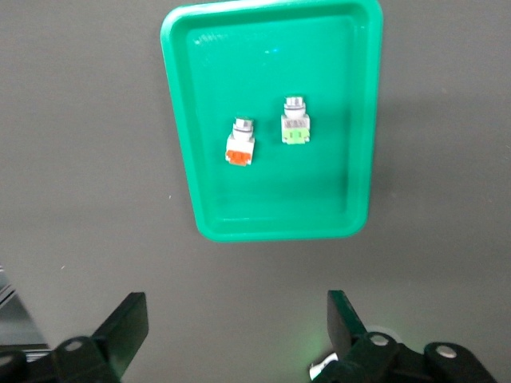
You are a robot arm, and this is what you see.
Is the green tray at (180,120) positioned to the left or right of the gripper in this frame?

It's left for the green tray at (180,120).

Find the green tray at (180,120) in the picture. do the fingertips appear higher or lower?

In the picture, the fingertips appear lower than the green tray at (180,120).

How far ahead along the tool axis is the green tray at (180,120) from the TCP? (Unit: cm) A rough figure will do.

Looks like 27cm.

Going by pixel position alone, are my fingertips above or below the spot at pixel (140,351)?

The fingertips appear above the spot at pixel (140,351) in the image.

